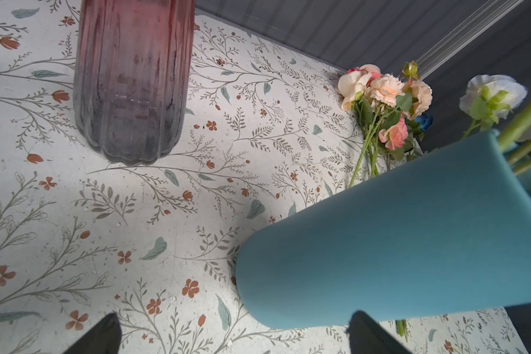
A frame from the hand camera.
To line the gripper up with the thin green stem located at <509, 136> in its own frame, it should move 11.9 cm to the right and 6.3 cm up.
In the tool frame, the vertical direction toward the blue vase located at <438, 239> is up.
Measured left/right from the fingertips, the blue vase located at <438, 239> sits 8.9 cm to the right.
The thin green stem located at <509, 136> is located 14.0 cm from the end effector's fingertips.
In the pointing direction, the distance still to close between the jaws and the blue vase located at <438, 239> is 1.9 cm.
